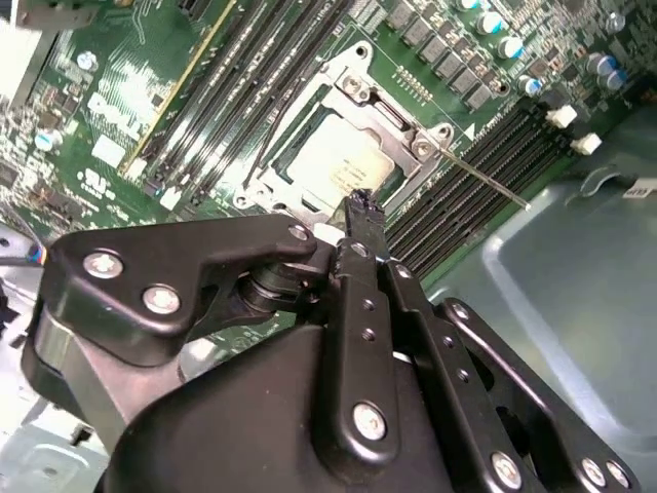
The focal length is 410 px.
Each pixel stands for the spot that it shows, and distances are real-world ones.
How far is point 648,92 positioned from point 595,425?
159mm

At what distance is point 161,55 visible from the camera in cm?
18.2

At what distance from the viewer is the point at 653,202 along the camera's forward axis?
16.5 centimetres

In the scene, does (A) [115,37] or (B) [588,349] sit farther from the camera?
(A) [115,37]

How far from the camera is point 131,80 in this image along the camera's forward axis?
18.6 centimetres

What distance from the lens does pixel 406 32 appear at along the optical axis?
175 millimetres

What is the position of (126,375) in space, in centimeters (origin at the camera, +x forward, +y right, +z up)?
(6.5, -3.2, -2.1)

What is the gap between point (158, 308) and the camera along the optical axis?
0.221 ft

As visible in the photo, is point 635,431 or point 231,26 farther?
point 231,26

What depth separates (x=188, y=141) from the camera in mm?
197

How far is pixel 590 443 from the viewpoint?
8.9 cm

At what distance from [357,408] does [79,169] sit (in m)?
0.20

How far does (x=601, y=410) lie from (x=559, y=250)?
8.0 cm

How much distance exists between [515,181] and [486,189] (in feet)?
0.05

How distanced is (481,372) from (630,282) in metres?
0.09

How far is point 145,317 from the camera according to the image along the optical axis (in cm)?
6.5

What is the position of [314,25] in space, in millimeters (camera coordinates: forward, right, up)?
(176, -6, 96)

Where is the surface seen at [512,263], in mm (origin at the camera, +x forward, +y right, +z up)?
(211, 97, -10)

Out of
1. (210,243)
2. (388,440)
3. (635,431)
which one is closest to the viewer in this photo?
(388,440)

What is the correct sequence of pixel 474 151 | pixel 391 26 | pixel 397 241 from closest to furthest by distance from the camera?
pixel 391 26 → pixel 474 151 → pixel 397 241

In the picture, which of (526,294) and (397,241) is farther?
(397,241)

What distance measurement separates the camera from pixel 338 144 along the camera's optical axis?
7.68 inches

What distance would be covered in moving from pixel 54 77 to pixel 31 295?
152 millimetres
